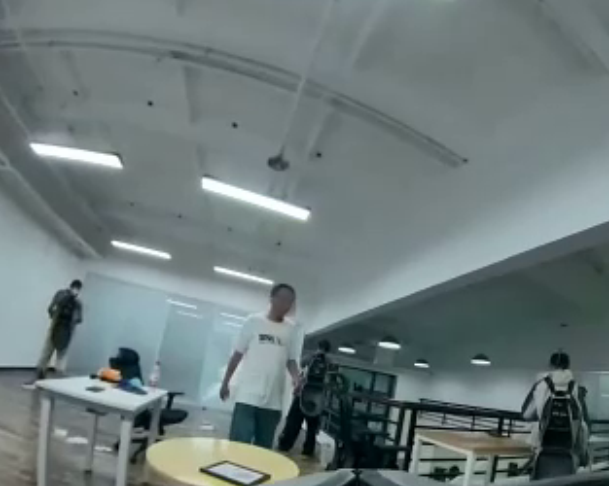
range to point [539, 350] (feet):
17.6
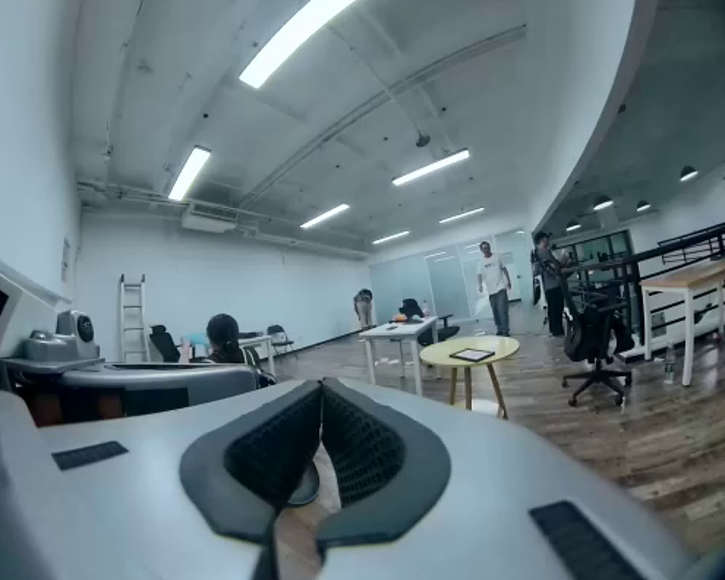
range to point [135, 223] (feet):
8.3
